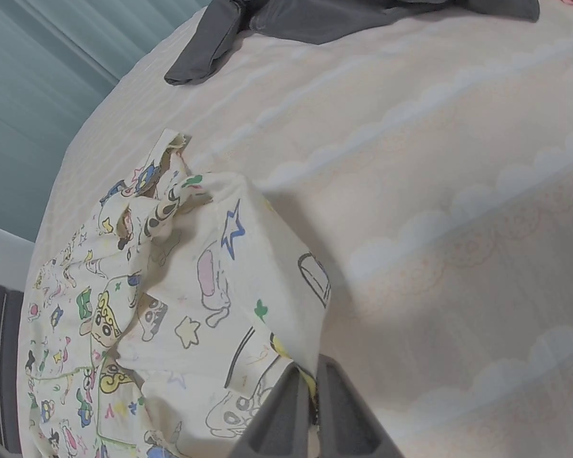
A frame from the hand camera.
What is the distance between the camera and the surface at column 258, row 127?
Around 20.6 centimeters.
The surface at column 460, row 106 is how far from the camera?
It's roughly 12.2 centimeters from the lens.
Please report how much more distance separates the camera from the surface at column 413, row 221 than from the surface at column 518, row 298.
About 3.6 centimeters further away.
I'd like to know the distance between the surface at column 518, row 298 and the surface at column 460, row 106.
They're about 11.6 centimeters apart.
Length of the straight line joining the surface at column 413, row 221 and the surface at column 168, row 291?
Roughly 15.9 centimeters.
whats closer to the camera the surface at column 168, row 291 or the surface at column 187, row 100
Going with the surface at column 168, row 291.
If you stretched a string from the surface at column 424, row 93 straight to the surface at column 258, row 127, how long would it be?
It's about 13.4 centimeters.
